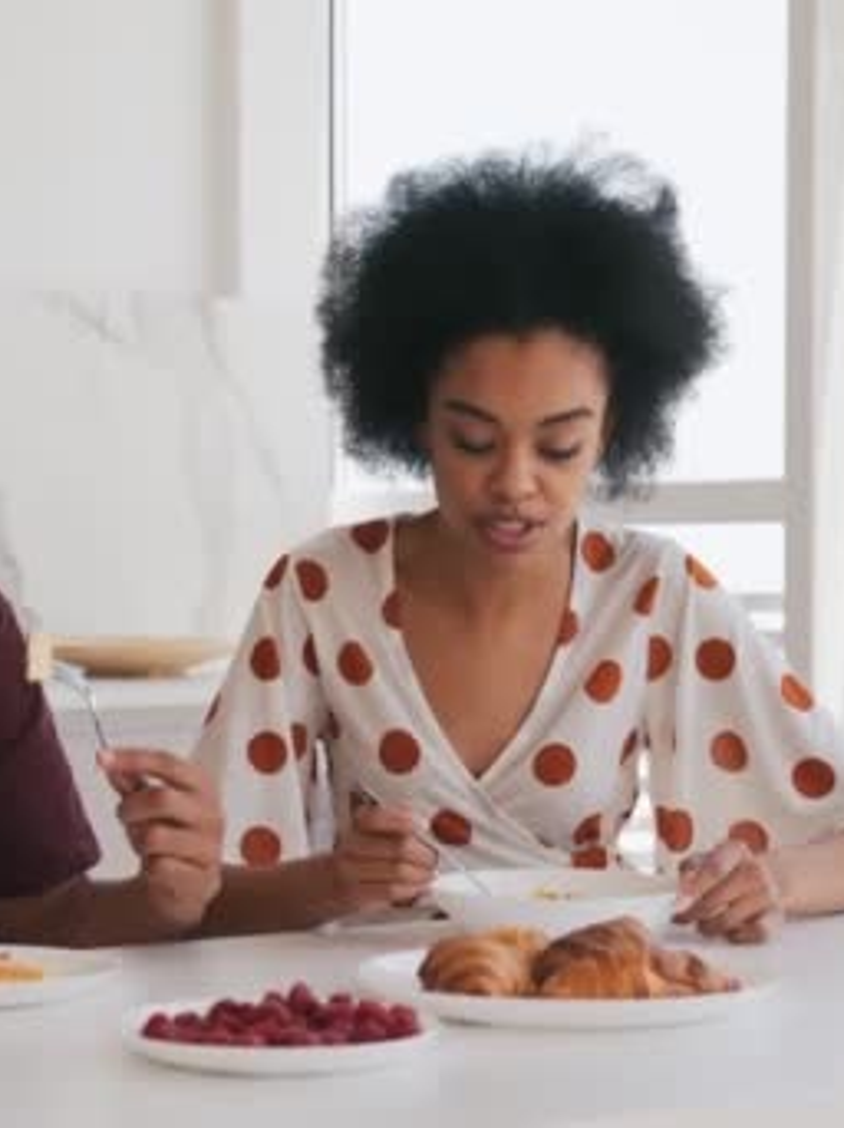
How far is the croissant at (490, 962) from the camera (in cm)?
163.1
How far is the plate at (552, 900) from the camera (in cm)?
186.8
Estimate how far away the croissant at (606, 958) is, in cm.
159.9
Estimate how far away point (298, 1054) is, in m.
1.410
